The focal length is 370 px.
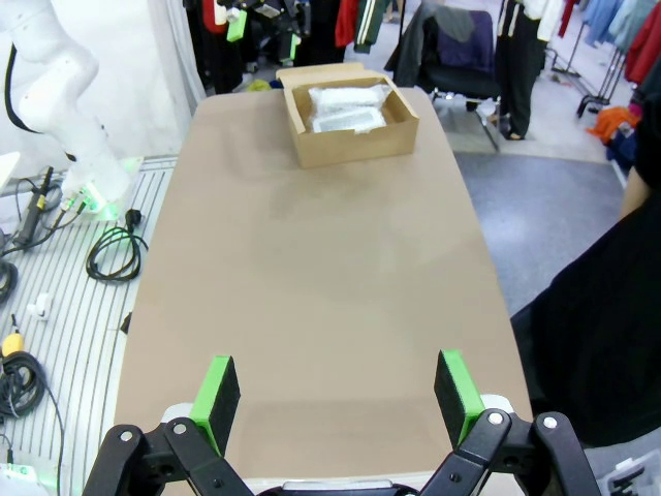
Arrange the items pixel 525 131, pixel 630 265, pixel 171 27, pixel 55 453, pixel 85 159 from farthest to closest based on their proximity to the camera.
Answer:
pixel 525 131 > pixel 171 27 > pixel 85 159 > pixel 55 453 > pixel 630 265

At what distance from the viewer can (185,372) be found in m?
0.492

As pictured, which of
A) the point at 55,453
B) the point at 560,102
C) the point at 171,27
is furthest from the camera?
the point at 560,102

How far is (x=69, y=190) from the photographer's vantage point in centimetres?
78.5

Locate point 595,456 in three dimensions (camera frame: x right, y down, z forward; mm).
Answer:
(1110, 844, 1142)

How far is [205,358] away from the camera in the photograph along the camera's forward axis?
0.506 m

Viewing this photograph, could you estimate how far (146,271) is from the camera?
0.592 meters

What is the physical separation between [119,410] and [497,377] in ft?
1.790

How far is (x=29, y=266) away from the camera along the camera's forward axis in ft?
2.473

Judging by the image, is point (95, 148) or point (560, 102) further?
point (560, 102)

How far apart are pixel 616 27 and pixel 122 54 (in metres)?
3.267

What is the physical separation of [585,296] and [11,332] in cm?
116.9

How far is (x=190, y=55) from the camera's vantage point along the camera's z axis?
191.0 cm

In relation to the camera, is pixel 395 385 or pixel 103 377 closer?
pixel 395 385

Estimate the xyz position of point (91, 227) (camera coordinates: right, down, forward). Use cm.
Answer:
(-60.9, -7.0, 82.1)

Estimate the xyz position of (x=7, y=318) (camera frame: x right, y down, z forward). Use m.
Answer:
(-0.786, 0.154, 0.661)

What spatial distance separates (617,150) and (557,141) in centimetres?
53.8

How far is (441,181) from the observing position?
716mm

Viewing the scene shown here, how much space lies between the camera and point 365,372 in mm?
496

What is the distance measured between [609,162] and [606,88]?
1.045 metres

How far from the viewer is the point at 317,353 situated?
513mm

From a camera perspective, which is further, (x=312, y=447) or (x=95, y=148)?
(x=95, y=148)

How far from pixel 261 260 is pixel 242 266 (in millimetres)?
33
